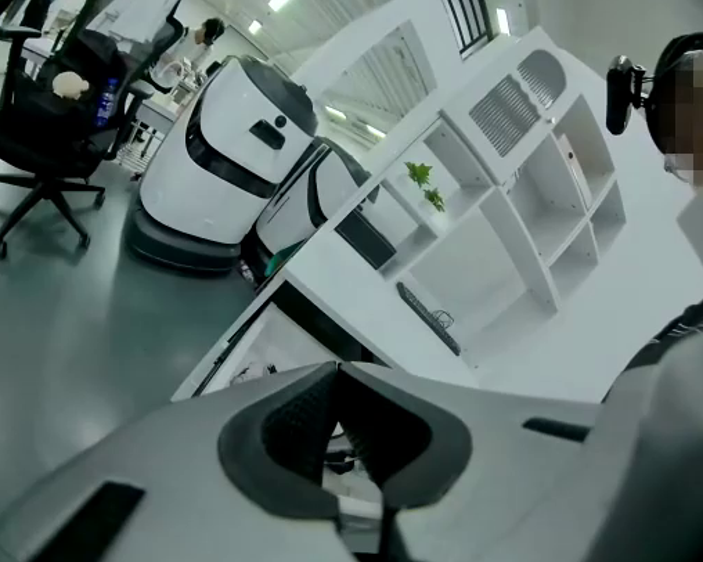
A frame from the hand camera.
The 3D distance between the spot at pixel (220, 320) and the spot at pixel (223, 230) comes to 46.5 cm.
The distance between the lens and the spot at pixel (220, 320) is 93.7 cm.
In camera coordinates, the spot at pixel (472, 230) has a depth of 109.6 cm.
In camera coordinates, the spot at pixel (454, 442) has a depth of 4.9 cm.
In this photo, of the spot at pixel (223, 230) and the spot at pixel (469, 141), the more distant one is the spot at pixel (223, 230).
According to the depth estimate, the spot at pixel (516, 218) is 60.6 cm from the camera.
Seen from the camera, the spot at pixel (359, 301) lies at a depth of 44.4 cm.
